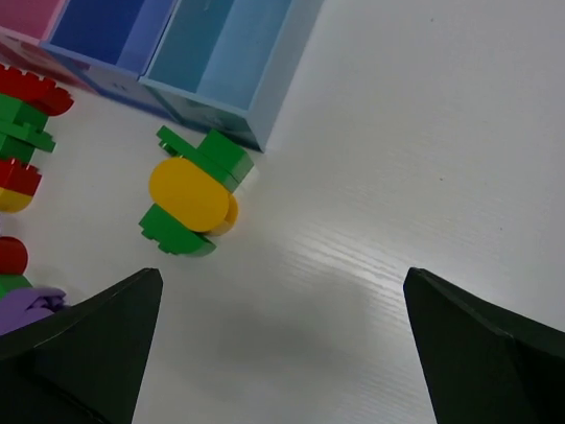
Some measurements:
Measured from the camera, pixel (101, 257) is 12.6 in away.
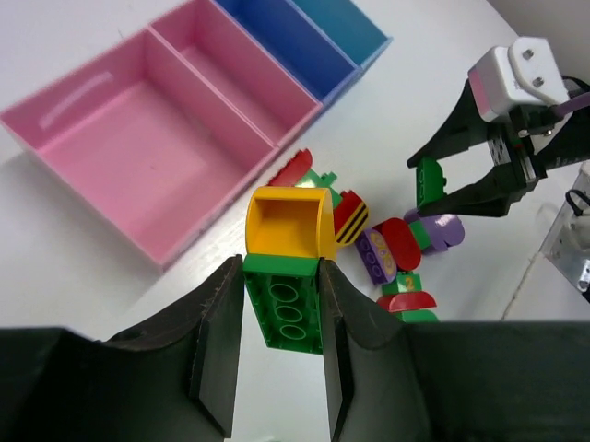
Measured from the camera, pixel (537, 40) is 8.8 in away.
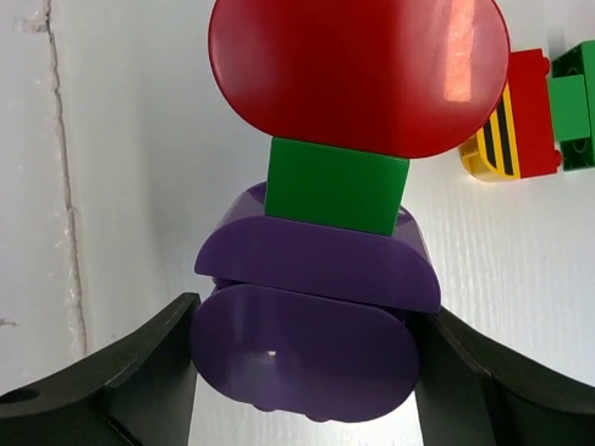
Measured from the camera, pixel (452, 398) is 3.9 in away.
